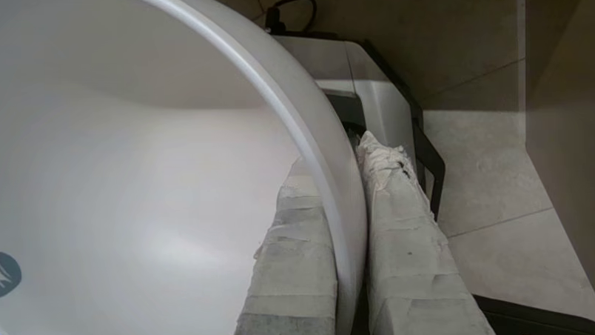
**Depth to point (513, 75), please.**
1.004 meters.

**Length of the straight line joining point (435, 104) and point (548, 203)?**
0.332 meters.

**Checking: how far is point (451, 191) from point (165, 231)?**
1.006 meters.

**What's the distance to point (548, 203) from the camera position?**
1.041 meters.

